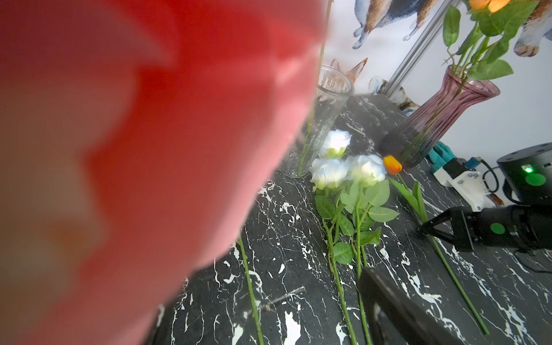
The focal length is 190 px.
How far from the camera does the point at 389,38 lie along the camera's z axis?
0.603 meters

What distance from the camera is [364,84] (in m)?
0.714

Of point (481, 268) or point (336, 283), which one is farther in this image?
point (481, 268)

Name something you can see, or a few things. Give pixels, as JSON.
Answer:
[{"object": "blurred pink bloom", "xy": [149, 149]}]

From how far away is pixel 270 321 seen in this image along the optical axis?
0.873 ft

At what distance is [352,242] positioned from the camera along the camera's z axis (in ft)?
1.164

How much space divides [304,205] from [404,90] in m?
0.670

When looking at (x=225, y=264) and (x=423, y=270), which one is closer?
(x=225, y=264)

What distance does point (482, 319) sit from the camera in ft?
1.070

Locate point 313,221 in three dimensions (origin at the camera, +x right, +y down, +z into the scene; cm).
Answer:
(8.3, 9.5, 36.8)

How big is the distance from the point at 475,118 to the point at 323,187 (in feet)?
1.930

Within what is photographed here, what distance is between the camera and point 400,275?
341 millimetres

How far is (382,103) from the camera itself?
27.52 inches

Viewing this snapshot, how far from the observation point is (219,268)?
0.290 meters

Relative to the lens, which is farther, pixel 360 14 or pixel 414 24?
pixel 414 24

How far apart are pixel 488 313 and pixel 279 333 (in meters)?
0.374

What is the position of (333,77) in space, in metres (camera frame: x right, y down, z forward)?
(0.098, -0.132, 0.299)

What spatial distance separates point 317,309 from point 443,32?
496 millimetres
